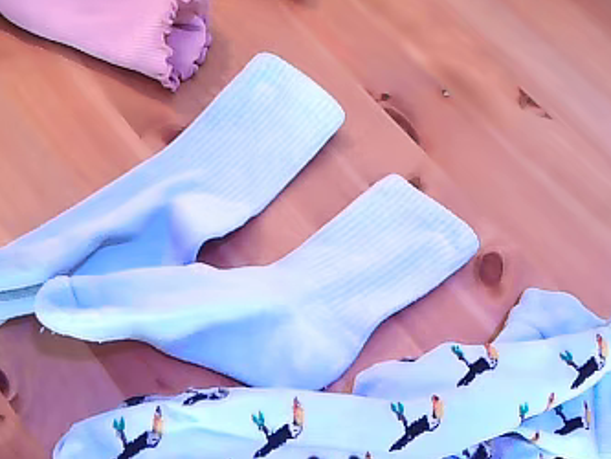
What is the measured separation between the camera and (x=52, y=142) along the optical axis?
466 millimetres

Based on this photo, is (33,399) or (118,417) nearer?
(118,417)

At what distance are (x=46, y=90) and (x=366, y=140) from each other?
0.609 feet

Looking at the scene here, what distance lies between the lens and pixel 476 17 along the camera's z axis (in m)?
0.582

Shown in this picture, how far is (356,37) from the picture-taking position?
552 millimetres

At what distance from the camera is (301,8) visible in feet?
1.833

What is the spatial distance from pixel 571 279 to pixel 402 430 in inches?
6.53

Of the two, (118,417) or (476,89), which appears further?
(476,89)

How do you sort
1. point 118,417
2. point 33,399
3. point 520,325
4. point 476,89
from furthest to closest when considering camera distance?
point 476,89
point 520,325
point 33,399
point 118,417

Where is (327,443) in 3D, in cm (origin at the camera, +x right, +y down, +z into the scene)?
(1.0, 9.4, 35.7)

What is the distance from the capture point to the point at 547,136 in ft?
1.739

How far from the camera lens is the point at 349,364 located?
0.409m

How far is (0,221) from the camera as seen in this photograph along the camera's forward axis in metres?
0.433

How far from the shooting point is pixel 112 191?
44.0 centimetres

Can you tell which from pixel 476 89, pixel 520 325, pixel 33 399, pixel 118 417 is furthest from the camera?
pixel 476 89

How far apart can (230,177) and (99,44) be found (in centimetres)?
11.0

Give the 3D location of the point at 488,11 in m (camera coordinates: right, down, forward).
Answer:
(0.126, -0.149, 0.588)

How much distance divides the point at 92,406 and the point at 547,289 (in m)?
0.254

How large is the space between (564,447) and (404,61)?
0.884 feet

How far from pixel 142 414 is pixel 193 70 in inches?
9.09

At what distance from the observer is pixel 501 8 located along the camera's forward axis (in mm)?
591

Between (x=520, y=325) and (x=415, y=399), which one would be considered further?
(x=520, y=325)

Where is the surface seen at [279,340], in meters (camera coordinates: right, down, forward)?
(-0.012, 0.053, 0.396)
